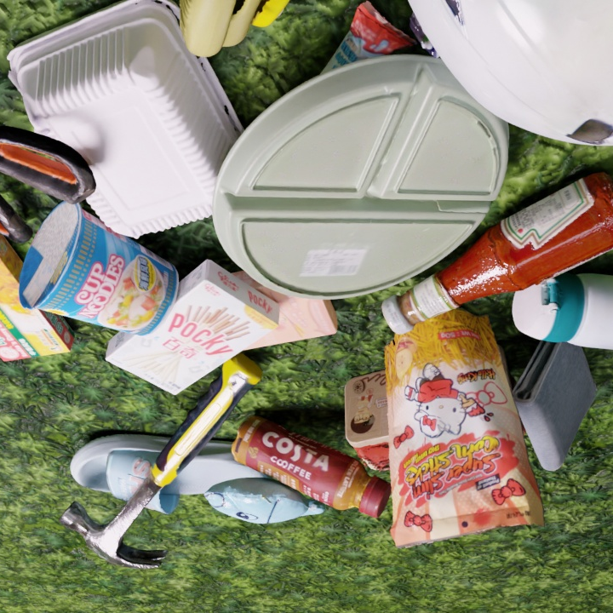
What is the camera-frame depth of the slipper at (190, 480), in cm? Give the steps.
Edges: (72, 458), (264, 475)
Real size parallel to the image plane ≈ 23.4 cm
Size in pixels = √((264 - 72)² + (475 - 458)²) = 193 px
Focal length ≈ 780 px
Depth = focal length · real size / size in pixels = 780 · 23.4 / 193 = 94.6 cm
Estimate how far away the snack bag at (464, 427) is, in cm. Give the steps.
Edges: (456, 309), (456, 537)
Real size parallel to the image plane ≈ 20.5 cm
Size in pixels = 537 - 309 = 228 px
Depth = focal length · real size / size in pixels = 780 · 20.5 / 228 = 70.1 cm
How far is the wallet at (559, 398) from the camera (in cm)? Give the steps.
Edges: (582, 349), (533, 450)
Real size parallel to the image plane ≈ 10.9 cm
Size in pixels = √((582 - 533)² + (450 - 349)²) = 112 px
Depth = focal length · real size / size in pixels = 780 · 10.9 / 112 = 75.9 cm
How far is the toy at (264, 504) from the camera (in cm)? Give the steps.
Edges: (209, 504), (321, 504)
Real size parallel to the image plane ≈ 12.9 cm
Size in pixels = 321 - 209 = 112 px
Depth = focal length · real size / size in pixels = 780 · 12.9 / 112 = 89.8 cm
